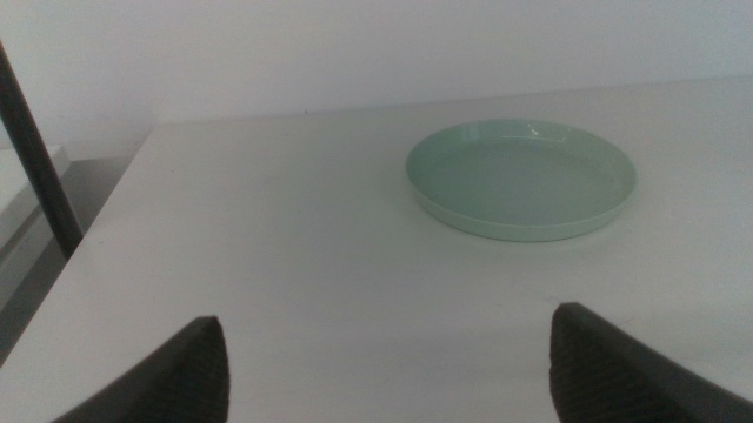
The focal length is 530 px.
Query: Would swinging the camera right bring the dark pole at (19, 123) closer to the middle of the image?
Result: no
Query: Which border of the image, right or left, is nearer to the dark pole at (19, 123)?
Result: left
